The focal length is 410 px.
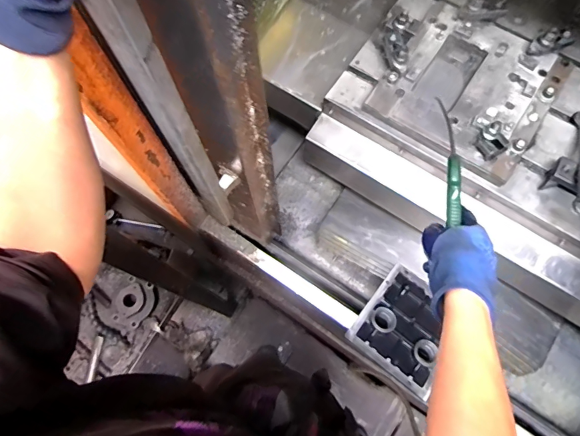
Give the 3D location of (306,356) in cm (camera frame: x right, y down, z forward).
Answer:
(5.2, 45.0, 132.5)

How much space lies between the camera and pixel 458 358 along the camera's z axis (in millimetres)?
383

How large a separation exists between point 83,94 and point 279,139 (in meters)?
0.905

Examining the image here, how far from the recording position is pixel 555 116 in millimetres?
871

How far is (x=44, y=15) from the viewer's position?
0.794 feet

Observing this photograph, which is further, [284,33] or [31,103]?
[284,33]

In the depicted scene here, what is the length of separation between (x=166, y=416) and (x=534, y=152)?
862 millimetres

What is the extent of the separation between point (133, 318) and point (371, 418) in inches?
30.54

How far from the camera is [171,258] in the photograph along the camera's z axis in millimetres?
1368

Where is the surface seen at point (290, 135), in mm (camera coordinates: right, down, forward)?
(0, -271, 1339)

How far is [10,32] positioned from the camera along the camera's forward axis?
0.233 m

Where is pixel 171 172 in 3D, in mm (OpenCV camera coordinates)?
(-222, -85, 753)

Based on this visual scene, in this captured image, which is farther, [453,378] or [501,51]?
[501,51]

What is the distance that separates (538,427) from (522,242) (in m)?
0.443

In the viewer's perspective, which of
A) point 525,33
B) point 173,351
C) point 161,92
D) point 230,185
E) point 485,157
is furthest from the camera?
point 173,351

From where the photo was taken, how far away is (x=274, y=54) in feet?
3.298

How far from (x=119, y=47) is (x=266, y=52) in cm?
76.0

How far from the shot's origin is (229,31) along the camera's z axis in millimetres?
375

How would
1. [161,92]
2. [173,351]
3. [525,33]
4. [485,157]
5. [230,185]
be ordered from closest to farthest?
[161,92]
[230,185]
[485,157]
[525,33]
[173,351]

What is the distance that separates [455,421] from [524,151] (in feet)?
2.239

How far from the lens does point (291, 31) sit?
102.2cm

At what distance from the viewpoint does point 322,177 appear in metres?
1.278

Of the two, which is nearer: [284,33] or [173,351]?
[284,33]
